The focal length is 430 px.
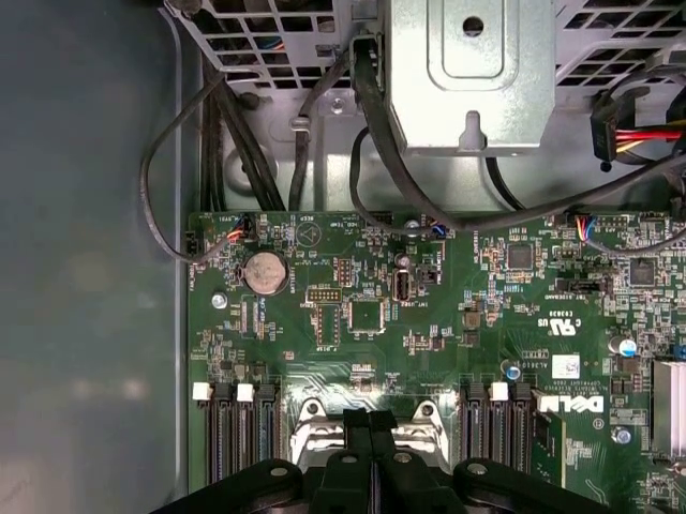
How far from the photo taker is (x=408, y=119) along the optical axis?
0.124 metres

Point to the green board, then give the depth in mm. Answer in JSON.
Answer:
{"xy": [429, 278], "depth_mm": 202}

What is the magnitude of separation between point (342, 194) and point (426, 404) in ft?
0.369

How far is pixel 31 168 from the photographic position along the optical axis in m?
0.114

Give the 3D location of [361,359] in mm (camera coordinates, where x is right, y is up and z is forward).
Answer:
(9, -47, 207)

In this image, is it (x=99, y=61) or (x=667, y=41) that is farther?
(x=667, y=41)

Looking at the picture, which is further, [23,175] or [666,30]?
[666,30]

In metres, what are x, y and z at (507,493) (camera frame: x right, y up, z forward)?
(0.039, -0.054, 0.099)

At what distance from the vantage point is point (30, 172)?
114mm

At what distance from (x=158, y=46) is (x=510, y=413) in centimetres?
23.1

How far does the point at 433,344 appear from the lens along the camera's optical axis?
8.07 inches

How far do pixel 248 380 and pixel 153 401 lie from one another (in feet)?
0.143

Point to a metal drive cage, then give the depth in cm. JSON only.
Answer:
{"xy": [473, 64], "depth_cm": 12.3}

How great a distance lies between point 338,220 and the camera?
0.207 m

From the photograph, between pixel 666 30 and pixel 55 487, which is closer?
pixel 55 487

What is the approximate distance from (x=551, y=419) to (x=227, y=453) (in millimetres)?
151

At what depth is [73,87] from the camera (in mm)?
131

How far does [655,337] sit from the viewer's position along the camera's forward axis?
0.200 metres

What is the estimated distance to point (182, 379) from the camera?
0.206 meters
